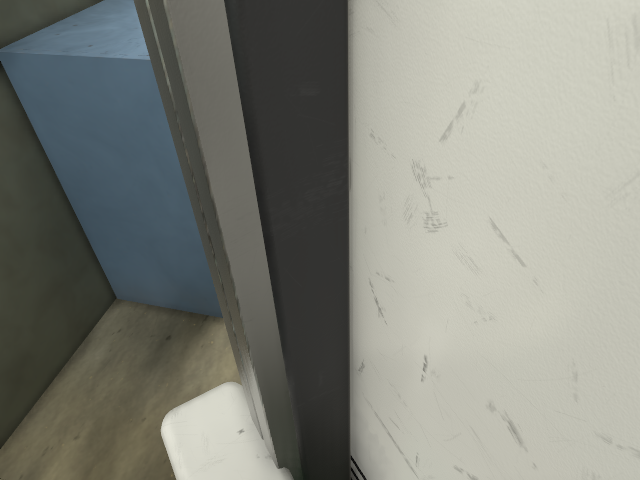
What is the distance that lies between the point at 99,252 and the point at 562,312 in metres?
1.822

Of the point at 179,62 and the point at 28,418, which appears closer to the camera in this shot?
the point at 179,62

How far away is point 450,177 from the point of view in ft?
0.242

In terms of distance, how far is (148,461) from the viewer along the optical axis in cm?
136.3

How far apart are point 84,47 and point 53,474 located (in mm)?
1196

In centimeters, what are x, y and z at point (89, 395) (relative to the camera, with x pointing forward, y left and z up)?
(153.6, 76.0, -51.2)

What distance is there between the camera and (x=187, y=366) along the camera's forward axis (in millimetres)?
1604

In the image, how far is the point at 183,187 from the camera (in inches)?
53.96

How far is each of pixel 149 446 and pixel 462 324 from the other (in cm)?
154.0

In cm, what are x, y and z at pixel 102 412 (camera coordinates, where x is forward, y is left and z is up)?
(148.8, 69.4, -55.1)

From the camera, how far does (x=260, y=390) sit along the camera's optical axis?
13.4 centimetres

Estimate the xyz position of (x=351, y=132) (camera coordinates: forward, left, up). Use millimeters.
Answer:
(96, -6, 22)

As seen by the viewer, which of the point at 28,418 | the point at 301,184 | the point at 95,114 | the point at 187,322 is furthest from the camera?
the point at 187,322

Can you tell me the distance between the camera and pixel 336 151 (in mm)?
96

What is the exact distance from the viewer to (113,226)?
5.148ft

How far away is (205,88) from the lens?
76 millimetres

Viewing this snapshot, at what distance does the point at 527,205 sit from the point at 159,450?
1.551 metres

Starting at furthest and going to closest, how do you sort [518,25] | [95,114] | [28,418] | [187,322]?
[187,322], [28,418], [95,114], [518,25]

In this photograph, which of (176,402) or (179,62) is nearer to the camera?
(179,62)

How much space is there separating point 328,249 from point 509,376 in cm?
4.9

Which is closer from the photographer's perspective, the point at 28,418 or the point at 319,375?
the point at 319,375

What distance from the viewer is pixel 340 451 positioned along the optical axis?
0.599 feet

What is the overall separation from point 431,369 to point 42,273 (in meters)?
1.648
